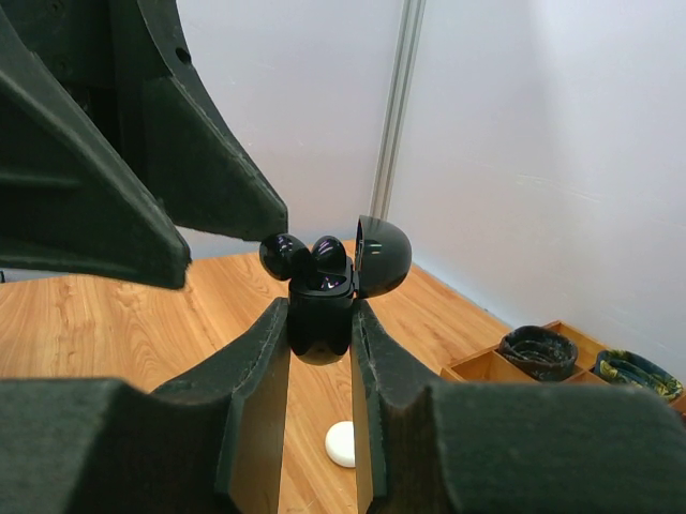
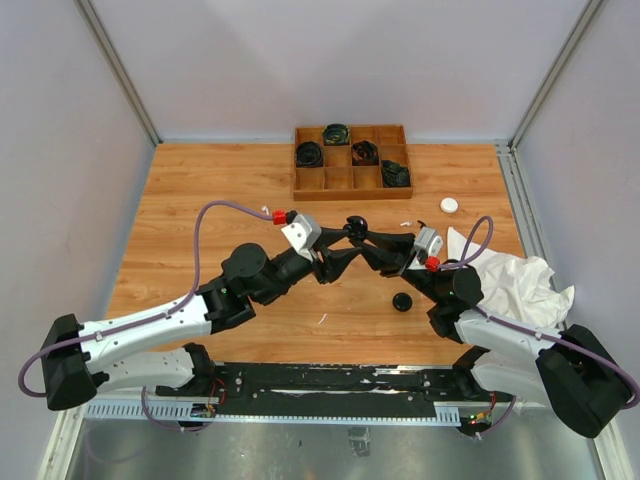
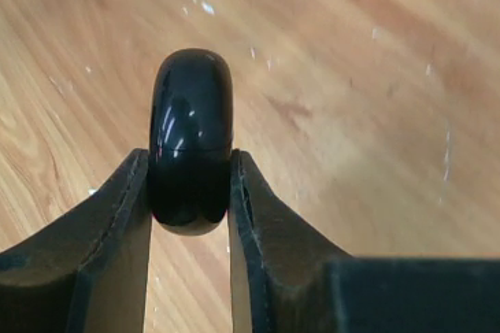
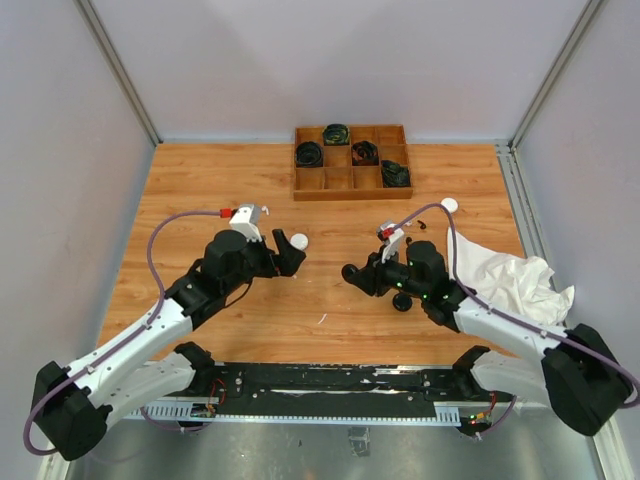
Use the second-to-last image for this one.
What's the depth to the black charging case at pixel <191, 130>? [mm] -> approximately 125mm
